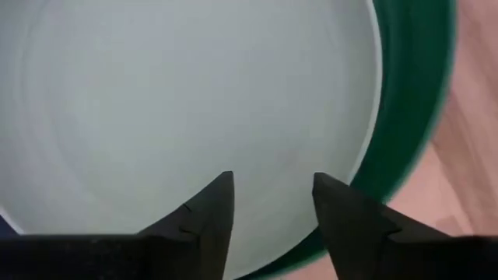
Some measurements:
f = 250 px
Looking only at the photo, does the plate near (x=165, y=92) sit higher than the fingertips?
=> yes
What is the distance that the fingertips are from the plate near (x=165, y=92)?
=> 0.102 metres
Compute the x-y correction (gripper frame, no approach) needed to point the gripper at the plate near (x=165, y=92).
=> left 0.068 metres, up 0.028 metres
